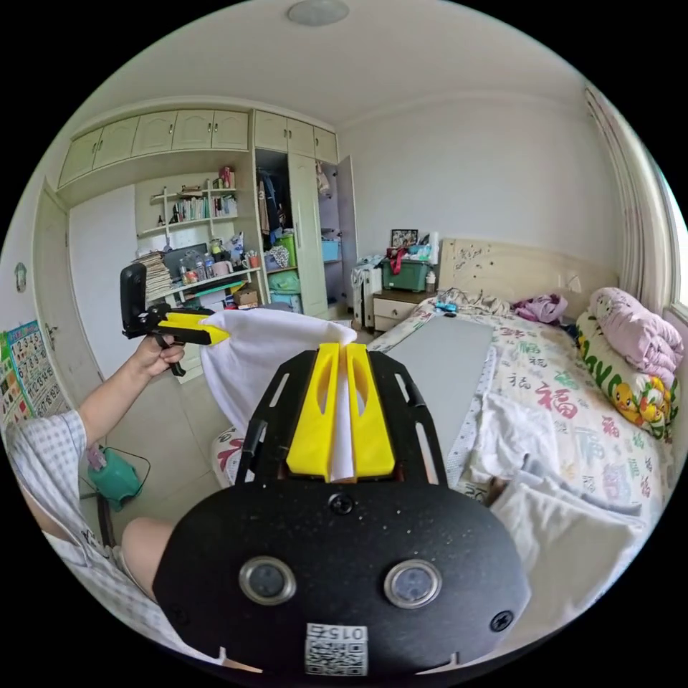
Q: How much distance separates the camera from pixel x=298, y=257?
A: 2378 millimeters, roughly.
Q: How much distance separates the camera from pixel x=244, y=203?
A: 1891 millimeters, roughly.
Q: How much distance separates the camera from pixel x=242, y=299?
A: 2153 millimeters, roughly.
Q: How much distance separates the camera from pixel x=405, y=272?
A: 2050 millimeters, roughly.
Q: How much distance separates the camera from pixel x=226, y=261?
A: 1865 millimeters, roughly.
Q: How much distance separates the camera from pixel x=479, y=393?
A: 687 millimeters, roughly.
